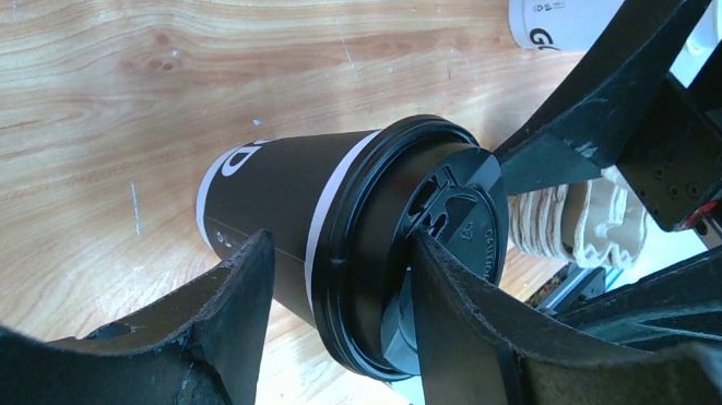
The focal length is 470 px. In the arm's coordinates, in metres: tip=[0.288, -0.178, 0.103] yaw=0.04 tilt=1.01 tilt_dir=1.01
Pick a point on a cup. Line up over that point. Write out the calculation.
Cup: at (342, 190)
Where the gripper would land: (234, 212)
Error right in the picture: about -0.007 m (measured parallel to the ground, though from here the point appears right of the landing spot)
Error up in the picture: about 0.017 m
Picture right, in the arm's axes = (cos(yaw), sin(yaw)) = (cos(0.04), sin(0.04)) = (0.999, 0.040)
Picture up, in the arm's axes = (-sin(yaw), cos(yaw)) = (-0.040, 0.999)
Move = error right * picture right + error up * picture up = -0.007 * (0.999, 0.040) + 0.017 * (-0.040, 0.999) = (-0.008, 0.017) m
Goal = tip + move = (0.288, -0.178) + (-0.008, 0.017) = (0.280, -0.161) m
Length of the move = sqrt((-0.008)^2 + 0.017^2) = 0.019 m
Lined up already (within 0.02 m)? 0.019 < 0.02, so yes
